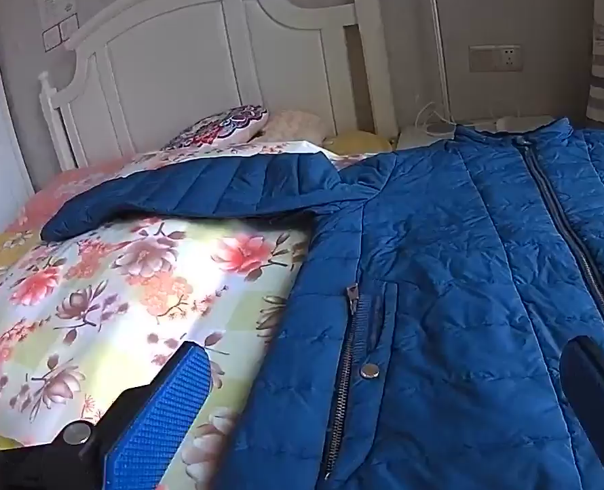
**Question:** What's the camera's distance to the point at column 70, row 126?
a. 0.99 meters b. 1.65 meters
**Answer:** b

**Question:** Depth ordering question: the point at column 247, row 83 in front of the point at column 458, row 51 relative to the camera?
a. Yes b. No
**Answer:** b

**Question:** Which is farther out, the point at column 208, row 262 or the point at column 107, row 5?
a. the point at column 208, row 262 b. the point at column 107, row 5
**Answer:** b

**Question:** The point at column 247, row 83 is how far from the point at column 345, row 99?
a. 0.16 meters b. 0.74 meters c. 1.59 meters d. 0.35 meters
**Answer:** d

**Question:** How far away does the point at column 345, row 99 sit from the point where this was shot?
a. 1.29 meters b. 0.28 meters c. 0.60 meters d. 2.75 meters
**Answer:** a

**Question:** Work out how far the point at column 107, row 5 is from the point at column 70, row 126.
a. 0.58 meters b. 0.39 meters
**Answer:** a

